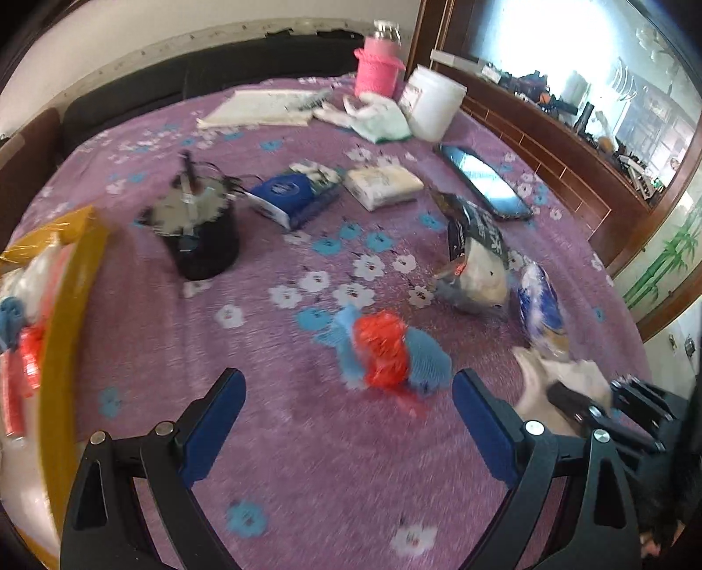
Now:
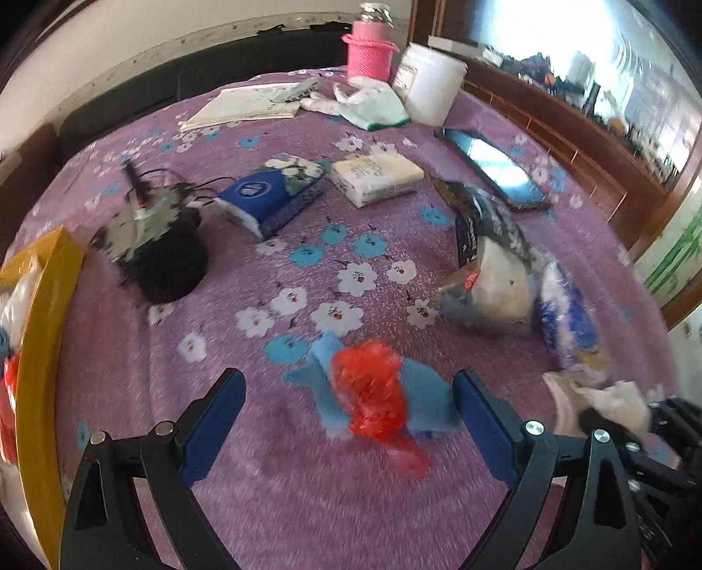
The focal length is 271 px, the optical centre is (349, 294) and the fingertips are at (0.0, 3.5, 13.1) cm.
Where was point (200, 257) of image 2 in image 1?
[233, 243]
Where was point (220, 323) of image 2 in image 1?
[255, 297]
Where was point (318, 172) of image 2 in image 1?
[336, 179]
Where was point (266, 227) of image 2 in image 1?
[293, 221]
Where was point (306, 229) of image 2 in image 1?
[326, 225]
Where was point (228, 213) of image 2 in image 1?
[259, 207]
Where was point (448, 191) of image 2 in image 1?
[443, 201]
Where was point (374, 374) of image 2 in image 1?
[385, 336]
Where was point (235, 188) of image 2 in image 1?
[267, 186]
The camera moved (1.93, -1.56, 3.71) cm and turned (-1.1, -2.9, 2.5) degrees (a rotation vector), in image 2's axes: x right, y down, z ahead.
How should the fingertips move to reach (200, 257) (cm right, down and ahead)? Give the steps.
Match in image 1: (233, 243)
Lens distortion: too large to triangulate
Depth by eye: about 15.7 cm
Right of the camera: about -9.8 cm
Down from the camera: about -2.4 cm
From the fingertips = (right, down, depth) - fingertips = (-9.8, -2.4, 15.7) - (0.0, 3.5, 13.1) = (-9.8, -5.9, 2.6) cm
Between the fingers? no
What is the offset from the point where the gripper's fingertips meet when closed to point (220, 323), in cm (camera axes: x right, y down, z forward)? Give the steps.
Match in image 1: (255, 297)
Lens distortion: too large to triangulate
Depth by eye: about 14.2 cm
Right of the camera: about -7.4 cm
Down from the camera: about 1.7 cm
From the fingertips = (right, down, depth) - fingertips = (-7.4, 1.7, 14.2) - (0.0, 3.5, 13.1) = (-7.4, -1.8, 1.1) cm
Between the fingers? no
